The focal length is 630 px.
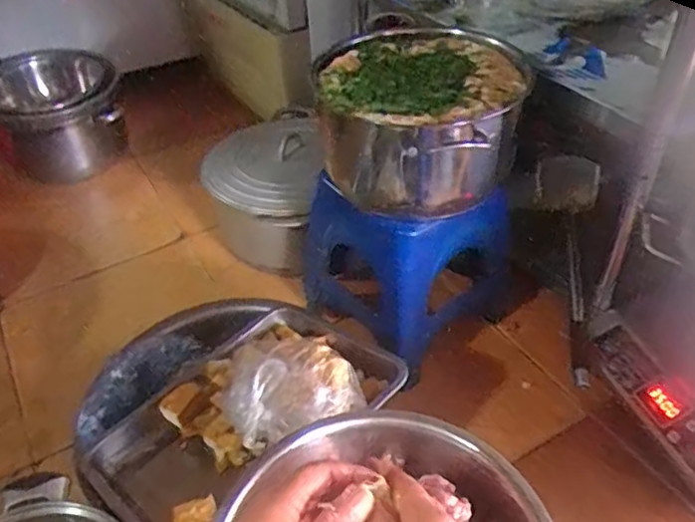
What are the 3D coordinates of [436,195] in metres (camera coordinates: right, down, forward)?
(0.135, -0.099, 0.952)

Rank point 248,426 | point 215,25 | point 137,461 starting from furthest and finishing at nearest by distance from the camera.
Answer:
point 215,25
point 137,461
point 248,426

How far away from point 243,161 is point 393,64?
0.47 meters

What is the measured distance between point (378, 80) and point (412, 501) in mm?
675

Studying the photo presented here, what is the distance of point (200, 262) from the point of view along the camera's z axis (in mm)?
1345

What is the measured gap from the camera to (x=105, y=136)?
1.85m

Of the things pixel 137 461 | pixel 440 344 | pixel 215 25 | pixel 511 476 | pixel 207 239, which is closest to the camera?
pixel 511 476

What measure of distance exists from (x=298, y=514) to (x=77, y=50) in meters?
1.94

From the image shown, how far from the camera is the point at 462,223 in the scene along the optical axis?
0.97m

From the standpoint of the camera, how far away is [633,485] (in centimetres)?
93.3

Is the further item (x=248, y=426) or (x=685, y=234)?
(x=685, y=234)

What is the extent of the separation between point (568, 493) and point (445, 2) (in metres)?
0.94

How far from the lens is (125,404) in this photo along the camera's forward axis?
952 mm

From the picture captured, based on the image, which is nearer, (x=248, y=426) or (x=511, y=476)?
(x=511, y=476)

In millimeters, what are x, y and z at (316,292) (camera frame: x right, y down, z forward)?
(-59, 59, 1184)

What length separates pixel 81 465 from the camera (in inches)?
34.97

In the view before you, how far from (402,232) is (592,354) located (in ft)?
1.29

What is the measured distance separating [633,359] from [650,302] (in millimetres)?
97

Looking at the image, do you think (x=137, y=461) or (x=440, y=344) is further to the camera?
(x=440, y=344)

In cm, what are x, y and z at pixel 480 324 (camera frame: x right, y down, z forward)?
(24.9, 11.9, 117.9)

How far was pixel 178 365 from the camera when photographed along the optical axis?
39.39 inches

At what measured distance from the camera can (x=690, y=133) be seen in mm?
1016

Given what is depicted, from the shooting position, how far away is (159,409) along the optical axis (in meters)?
0.90
